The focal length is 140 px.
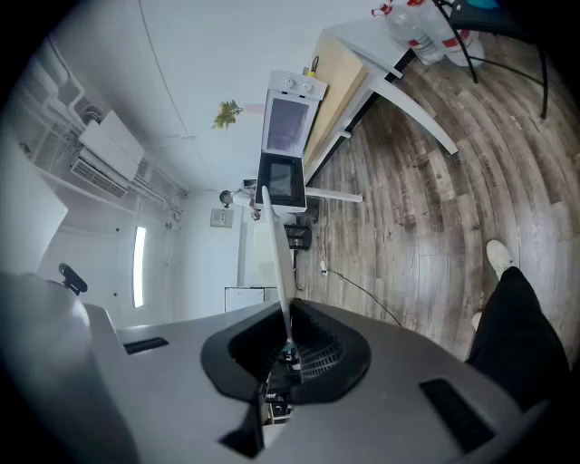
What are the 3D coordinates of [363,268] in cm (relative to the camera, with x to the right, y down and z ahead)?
(68.2, 33.9, 117.0)

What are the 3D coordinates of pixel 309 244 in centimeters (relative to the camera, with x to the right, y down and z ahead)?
(35.4, 22.5, 256.9)

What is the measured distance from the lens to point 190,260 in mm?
2887

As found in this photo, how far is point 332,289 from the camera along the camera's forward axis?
5.439 ft

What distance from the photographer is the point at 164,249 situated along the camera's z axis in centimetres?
249.3

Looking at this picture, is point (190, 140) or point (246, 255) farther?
point (246, 255)

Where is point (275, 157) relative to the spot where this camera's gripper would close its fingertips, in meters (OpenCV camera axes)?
(-0.076, -0.475, 0.604)

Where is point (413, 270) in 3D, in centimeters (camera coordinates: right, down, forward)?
(80.3, 24.9, 70.2)

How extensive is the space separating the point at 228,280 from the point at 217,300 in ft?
1.854

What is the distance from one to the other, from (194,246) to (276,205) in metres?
3.348

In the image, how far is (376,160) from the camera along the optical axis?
1.051 m

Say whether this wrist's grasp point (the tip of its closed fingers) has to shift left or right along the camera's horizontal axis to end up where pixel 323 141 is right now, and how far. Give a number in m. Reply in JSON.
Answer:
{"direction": "right", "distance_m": 0.153}

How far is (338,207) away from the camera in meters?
1.683

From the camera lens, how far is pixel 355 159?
1359 millimetres

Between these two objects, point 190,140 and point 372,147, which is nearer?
point 372,147

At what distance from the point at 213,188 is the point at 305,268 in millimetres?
2908

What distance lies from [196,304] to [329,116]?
398.0 centimetres

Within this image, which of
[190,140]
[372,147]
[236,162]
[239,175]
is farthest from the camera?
[239,175]

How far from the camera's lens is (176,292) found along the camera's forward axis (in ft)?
8.724

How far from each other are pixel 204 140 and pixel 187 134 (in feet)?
0.877

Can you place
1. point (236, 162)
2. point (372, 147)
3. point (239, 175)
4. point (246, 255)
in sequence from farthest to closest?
1. point (246, 255)
2. point (239, 175)
3. point (236, 162)
4. point (372, 147)

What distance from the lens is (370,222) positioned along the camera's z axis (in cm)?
113.9

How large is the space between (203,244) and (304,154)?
3271 mm

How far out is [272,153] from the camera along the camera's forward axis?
0.709 metres

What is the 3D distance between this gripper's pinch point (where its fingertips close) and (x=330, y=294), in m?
1.830

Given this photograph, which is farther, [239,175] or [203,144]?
[239,175]

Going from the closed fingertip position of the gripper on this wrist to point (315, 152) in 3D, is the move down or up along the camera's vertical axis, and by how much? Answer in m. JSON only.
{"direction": "up", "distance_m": 0.450}
